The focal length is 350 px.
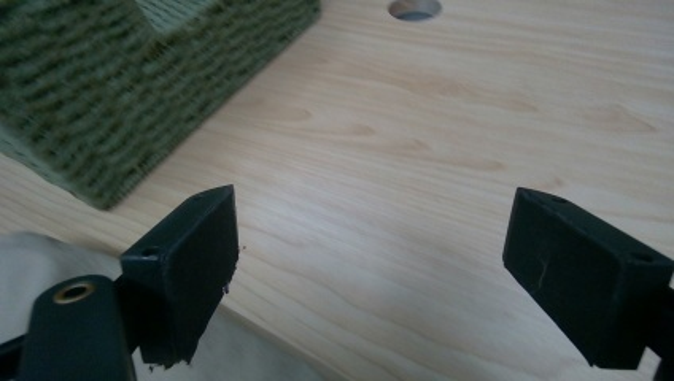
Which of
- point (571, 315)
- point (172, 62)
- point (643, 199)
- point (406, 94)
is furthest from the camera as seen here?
point (406, 94)

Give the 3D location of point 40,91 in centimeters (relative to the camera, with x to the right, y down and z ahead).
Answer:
(-14.2, -4.7, 16.4)

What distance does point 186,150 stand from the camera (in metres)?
0.243

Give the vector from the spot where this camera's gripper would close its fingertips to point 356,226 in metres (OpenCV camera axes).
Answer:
(0.003, 0.014, 0.082)

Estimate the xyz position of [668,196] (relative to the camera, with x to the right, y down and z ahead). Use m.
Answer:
(0.179, 0.003, 0.185)

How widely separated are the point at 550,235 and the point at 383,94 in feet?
0.637

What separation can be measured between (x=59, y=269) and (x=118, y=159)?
0.069m

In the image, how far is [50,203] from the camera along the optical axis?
0.749ft

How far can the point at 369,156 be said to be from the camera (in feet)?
0.726

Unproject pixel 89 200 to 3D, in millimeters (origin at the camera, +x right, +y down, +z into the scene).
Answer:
(-148, 6, 206)

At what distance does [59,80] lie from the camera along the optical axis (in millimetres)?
169

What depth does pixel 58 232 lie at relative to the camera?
21.4 cm

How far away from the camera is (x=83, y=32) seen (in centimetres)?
17.0

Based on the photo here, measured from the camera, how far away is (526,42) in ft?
0.880

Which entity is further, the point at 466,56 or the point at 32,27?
the point at 466,56

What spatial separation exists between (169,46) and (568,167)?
0.249 metres

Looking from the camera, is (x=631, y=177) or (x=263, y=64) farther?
(x=263, y=64)

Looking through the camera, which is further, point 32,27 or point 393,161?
point 393,161

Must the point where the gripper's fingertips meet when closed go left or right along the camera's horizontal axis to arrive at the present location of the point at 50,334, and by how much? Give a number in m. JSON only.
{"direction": "left", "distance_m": 0.051}

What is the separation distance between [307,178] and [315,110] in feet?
0.203

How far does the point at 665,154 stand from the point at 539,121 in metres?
0.068

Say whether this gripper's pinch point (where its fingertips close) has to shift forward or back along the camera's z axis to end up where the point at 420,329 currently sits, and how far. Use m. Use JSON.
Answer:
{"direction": "forward", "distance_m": 0.047}

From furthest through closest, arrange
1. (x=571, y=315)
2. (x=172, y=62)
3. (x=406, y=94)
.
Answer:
(x=406, y=94) > (x=172, y=62) > (x=571, y=315)

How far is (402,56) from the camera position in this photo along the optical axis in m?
0.275

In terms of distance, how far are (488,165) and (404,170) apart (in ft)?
0.164

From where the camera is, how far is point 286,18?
0.947 feet

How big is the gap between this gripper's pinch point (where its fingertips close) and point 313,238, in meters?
0.085
